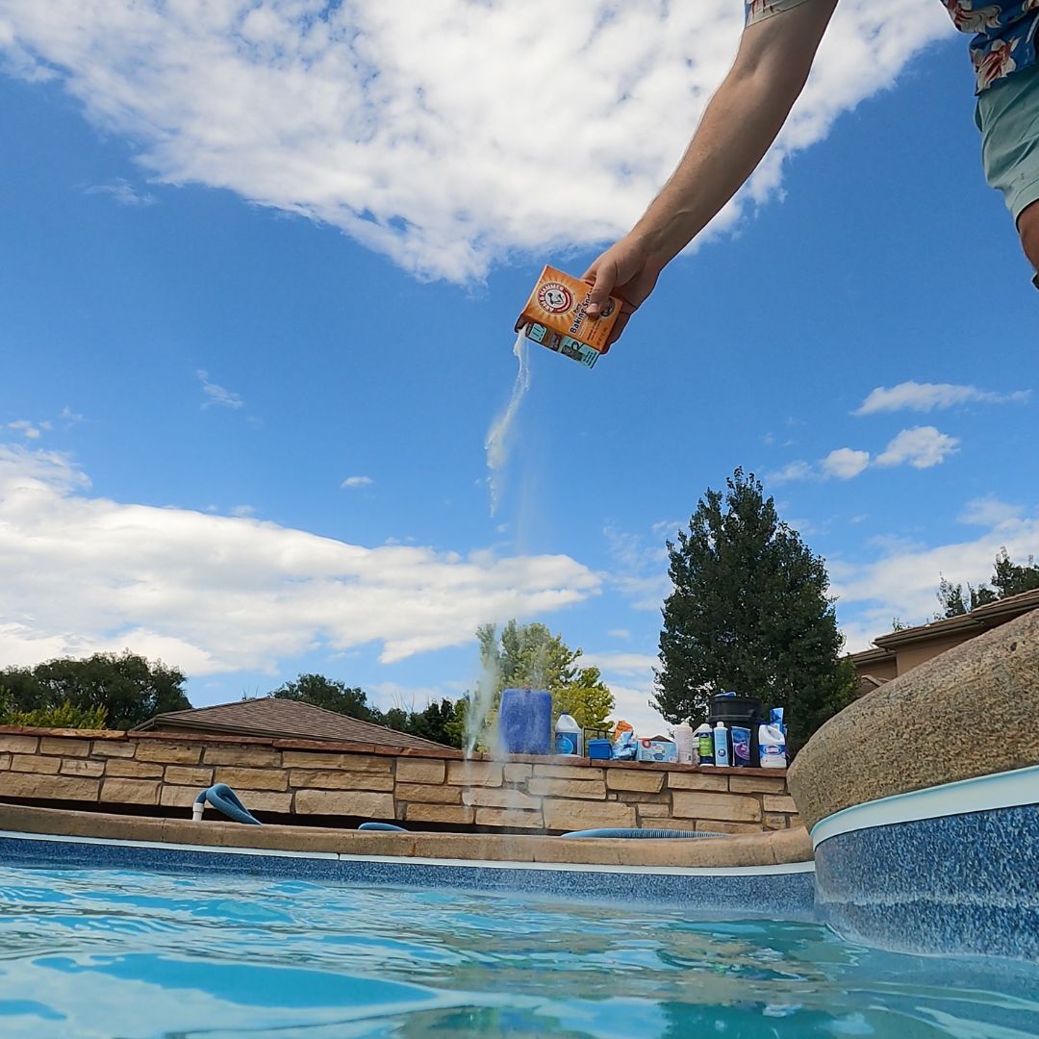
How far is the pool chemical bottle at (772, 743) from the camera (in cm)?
613.7
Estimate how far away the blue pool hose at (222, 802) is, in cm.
407.0
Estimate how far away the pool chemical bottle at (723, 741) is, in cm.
609.8
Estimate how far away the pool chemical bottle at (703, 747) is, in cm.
622.7
